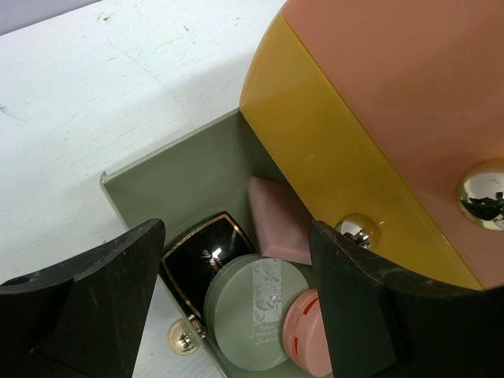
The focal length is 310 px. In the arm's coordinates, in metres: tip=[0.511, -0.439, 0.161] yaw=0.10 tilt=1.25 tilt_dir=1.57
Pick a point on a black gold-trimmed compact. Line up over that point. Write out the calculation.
Black gold-trimmed compact: pixel (191, 261)
Going straight down, the gripper lands at: (210, 252)
Error right in the picture: about -0.013 m
Error up in the picture: about -0.008 m
Picture right, in the arm's axes = (cos(yaw), sin(yaw)) = (cos(0.10), sin(0.10)) = (0.995, 0.100)
Picture up, in the arm's axes = (-sin(yaw), cos(yaw)) = (-0.100, 0.995)
Move = error right * picture right + error up * picture up = -0.013 * (0.995, 0.100) + (-0.008) * (-0.100, 0.995) = (-0.012, -0.009) m
New position = tip + move = (0.511, -0.439) + (-0.012, -0.009) = (0.499, -0.448) m
Distance to move = sqrt((-0.012)^2 + (-0.009)^2) = 0.015 m
Already lined up (within 0.02 m)? 0.015 < 0.02, so yes
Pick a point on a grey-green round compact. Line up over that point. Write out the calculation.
Grey-green round compact: pixel (250, 294)
Going straight down, the gripper lands at: (210, 252)
Error right in the picture: about 0.026 m
Error up in the picture: about -0.030 m
Picture right, in the arm's axes = (cos(yaw), sin(yaw)) = (cos(0.10), sin(0.10)) = (0.995, 0.100)
Picture up, in the arm's axes = (-sin(yaw), cos(yaw)) = (-0.100, 0.995)
Move = error right * picture right + error up * picture up = 0.026 * (0.995, 0.100) + (-0.030) * (-0.100, 0.995) = (0.029, -0.027) m
New position = tip + move = (0.511, -0.439) + (0.029, -0.027) = (0.540, -0.466) m
Distance to move = sqrt(0.029^2 + (-0.027)^2) = 0.040 m
Already lined up (within 0.02 m)? 0.040 >= 0.02, so no
